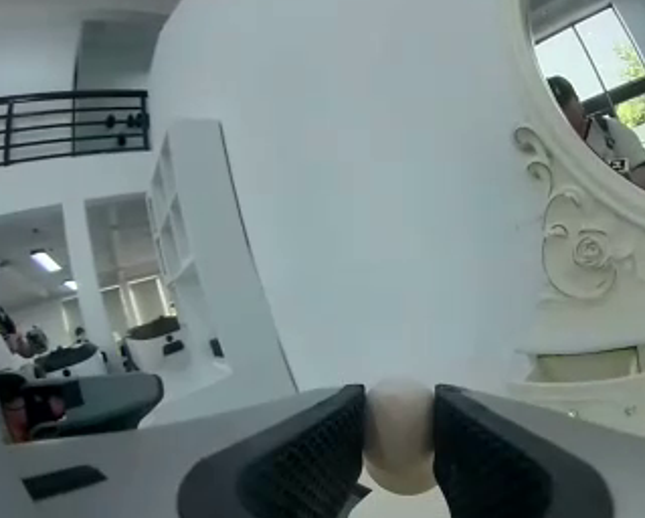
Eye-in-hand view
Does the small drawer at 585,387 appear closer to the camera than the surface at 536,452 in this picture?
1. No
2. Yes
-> 1
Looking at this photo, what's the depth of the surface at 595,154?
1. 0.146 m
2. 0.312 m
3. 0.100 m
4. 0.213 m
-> 2
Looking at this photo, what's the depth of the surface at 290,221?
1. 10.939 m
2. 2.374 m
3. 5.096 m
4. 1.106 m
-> 4
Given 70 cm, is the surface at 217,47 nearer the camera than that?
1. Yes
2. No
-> 2
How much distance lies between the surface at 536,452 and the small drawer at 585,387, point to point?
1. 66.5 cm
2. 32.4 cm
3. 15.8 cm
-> 2
